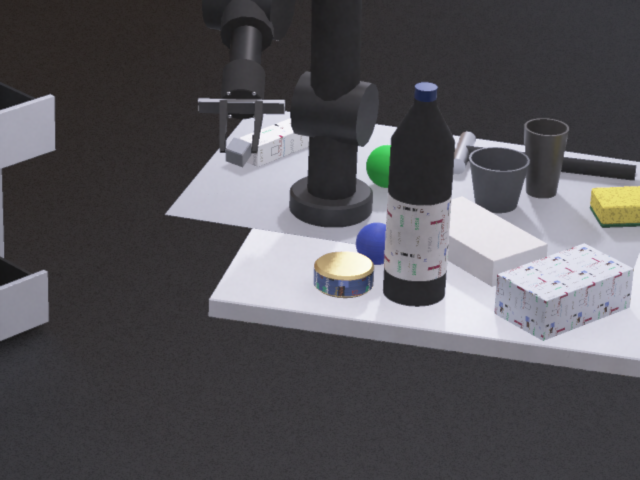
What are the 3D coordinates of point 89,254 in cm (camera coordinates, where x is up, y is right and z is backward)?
(-3.3, -51.9, -509.6)

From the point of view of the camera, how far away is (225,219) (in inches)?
132.56

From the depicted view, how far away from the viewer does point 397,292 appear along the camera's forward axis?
123.51 inches

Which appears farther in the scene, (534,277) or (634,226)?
(634,226)

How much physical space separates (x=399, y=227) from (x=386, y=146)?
1.280 ft

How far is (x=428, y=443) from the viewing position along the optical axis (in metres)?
4.41

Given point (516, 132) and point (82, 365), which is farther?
point (516, 132)

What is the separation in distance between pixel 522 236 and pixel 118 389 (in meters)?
1.51

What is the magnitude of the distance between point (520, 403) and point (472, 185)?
1.15 m

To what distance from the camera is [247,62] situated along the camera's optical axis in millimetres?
3070

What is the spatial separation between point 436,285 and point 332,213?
26.9 centimetres

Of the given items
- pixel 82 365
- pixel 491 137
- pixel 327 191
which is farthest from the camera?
pixel 491 137

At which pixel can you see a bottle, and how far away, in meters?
[419, 204], 3.069 meters

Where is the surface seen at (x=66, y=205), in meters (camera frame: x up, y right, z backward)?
(0.081, -0.596, -5.322)

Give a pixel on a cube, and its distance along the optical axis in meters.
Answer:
[238, 152], 2.982 meters

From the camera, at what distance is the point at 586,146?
5.74m

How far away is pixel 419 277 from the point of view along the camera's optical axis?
3118 mm

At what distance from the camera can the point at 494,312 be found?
3.13 meters

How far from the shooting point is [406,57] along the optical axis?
20.510ft
